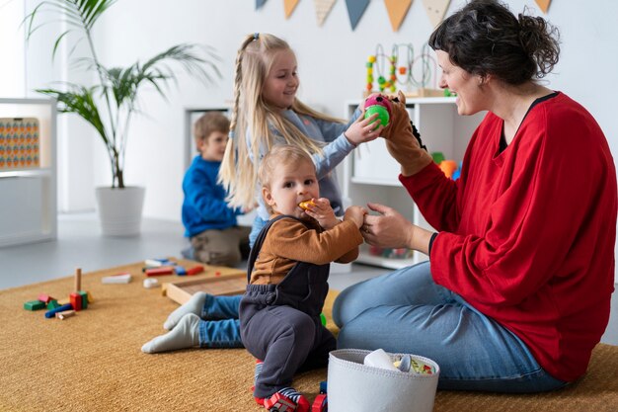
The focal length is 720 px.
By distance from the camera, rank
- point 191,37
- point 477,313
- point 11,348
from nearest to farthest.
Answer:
point 477,313
point 11,348
point 191,37

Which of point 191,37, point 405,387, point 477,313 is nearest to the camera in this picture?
point 405,387

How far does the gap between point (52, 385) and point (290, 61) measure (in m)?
1.18

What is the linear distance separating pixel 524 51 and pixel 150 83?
382cm

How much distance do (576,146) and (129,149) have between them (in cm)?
413

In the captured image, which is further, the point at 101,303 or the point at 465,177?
the point at 101,303

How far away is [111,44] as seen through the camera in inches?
202

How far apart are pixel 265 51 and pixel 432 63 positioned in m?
1.41

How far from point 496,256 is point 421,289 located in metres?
0.47

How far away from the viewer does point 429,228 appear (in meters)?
3.33

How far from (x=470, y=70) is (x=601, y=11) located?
1647 mm

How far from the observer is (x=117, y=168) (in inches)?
166

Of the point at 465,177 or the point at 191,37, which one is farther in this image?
the point at 191,37

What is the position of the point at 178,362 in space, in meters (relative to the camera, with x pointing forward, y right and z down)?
(1.99, -0.36, 0.43)

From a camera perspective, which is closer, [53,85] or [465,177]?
[465,177]

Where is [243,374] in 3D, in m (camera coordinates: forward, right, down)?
(1.90, -0.17, 0.45)

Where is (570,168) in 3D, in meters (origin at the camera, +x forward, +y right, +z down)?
(1.49, 0.54, -0.08)

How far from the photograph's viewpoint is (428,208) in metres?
1.98

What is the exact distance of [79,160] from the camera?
5.37 m

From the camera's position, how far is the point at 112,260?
139 inches

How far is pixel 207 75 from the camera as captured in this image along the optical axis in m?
4.53

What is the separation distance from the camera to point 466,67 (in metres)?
1.60

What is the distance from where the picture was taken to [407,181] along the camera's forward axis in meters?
2.00
